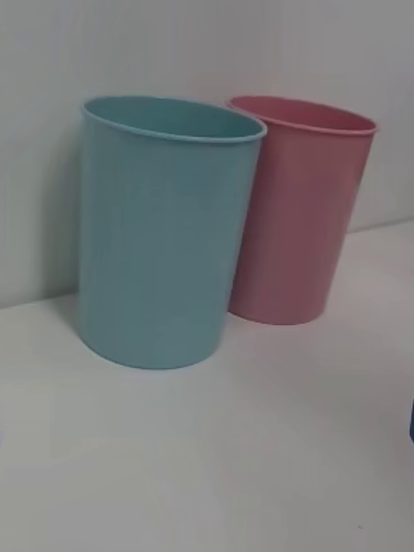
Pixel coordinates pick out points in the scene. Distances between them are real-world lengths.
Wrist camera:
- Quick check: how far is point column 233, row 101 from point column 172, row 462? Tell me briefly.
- Around 40.4 cm, point to point.
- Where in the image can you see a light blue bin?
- column 163, row 228
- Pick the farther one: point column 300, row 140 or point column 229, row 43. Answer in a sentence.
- Point column 229, row 43 is the more distant one.
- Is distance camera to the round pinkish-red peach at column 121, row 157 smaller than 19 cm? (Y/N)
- I don't see the round pinkish-red peach anywhere in the frame.
